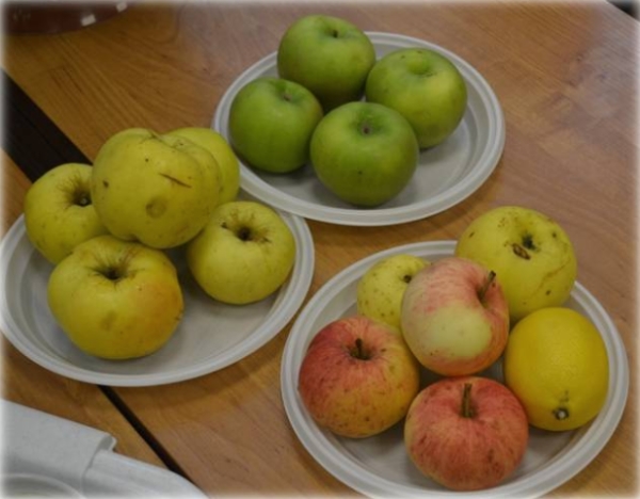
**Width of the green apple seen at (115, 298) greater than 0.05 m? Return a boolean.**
True

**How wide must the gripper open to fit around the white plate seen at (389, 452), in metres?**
Roughly 0.214 m.

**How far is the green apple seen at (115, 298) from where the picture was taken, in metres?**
Roughly 0.918 m.

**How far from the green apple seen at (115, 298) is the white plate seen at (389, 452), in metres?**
Roughly 0.204 m.

